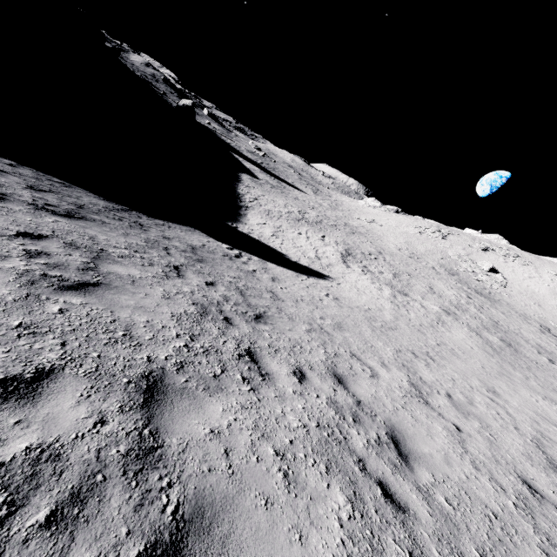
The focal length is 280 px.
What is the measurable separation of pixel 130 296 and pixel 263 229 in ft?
66.8

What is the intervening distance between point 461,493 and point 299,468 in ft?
9.33

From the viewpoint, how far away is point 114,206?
11.5 metres

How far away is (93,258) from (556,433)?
13.8 metres

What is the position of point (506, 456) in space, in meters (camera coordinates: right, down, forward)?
(4.96, 3.88, 6.07)

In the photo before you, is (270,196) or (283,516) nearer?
(283,516)

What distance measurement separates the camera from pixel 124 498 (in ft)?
6.74

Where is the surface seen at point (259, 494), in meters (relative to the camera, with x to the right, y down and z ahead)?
(-0.17, 2.02, 2.60)

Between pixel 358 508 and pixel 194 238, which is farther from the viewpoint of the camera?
pixel 194 238

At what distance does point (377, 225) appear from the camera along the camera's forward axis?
5522cm

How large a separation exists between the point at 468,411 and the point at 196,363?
767cm

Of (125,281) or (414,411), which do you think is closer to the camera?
(125,281)

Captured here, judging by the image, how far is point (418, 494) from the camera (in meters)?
3.67

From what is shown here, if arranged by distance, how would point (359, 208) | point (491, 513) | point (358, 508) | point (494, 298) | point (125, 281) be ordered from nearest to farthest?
point (358, 508) → point (491, 513) → point (125, 281) → point (494, 298) → point (359, 208)

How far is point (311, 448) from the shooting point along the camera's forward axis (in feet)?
11.6

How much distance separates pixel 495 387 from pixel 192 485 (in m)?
12.6

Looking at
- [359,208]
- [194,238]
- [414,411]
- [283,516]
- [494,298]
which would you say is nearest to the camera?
[283,516]

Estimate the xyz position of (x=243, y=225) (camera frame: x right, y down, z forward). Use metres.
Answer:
(-2.89, -4.32, 22.86)

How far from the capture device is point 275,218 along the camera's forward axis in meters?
30.0

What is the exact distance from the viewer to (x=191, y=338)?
4.73 m

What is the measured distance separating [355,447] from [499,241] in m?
77.2

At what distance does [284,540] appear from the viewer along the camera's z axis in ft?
7.55

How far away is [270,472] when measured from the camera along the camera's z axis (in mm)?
2898
